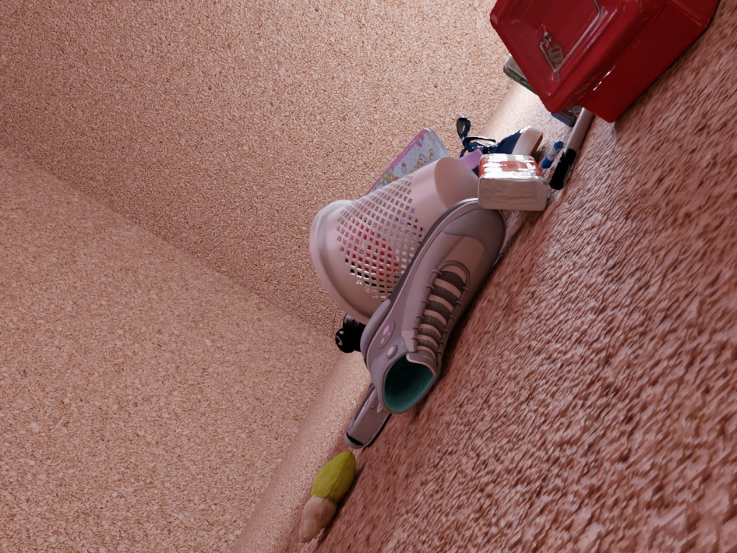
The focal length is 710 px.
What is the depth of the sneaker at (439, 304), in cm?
80.7
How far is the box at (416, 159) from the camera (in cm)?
109.0
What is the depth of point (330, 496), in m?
0.894
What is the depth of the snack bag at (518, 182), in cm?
86.3
